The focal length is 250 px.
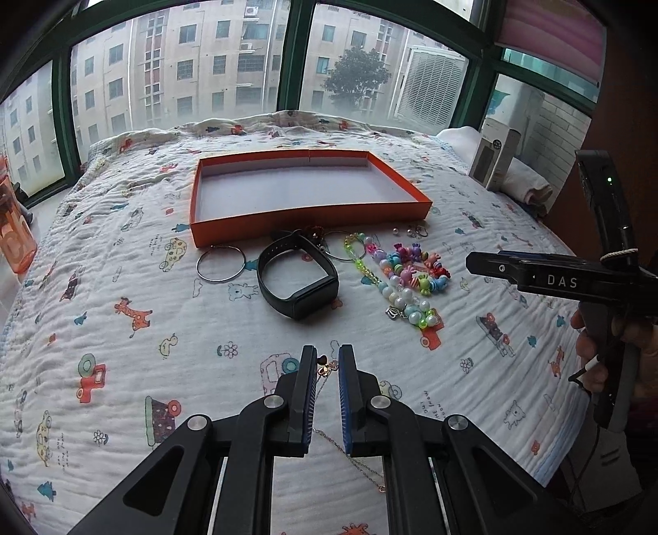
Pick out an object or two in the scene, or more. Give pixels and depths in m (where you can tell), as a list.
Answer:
- pearl-and-green bead strand (405, 301)
- silver hoop (221, 264)
- grey product box (496, 159): 0.446 m
- empty orange tray (313, 219): 0.265 m
- colourful candy-bead bracelet (415, 268)
- thin rose-gold chain necklace (329, 368)

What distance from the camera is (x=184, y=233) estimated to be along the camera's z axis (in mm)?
247

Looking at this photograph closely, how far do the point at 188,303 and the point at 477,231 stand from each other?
40.0 cm

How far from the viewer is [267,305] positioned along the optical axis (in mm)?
200

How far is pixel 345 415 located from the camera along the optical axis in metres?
0.07

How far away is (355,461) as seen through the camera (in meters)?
0.13

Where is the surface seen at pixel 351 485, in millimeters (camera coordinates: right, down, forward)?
(13, 118, 116)

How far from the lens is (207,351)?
16.4 centimetres

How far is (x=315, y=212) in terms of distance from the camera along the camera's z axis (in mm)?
257

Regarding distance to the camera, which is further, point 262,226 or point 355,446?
point 262,226

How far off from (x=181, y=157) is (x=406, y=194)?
1.357 feet

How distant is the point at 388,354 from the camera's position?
18.4 centimetres

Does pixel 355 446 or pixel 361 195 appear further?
pixel 361 195

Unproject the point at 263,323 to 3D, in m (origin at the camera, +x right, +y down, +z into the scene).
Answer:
(-0.051, 0.028, 0.188)

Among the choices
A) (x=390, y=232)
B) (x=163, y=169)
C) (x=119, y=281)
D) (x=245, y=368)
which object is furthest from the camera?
(x=163, y=169)

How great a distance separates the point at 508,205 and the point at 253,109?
26.40 inches

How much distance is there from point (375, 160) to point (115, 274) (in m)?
0.43

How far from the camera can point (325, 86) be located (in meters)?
0.51
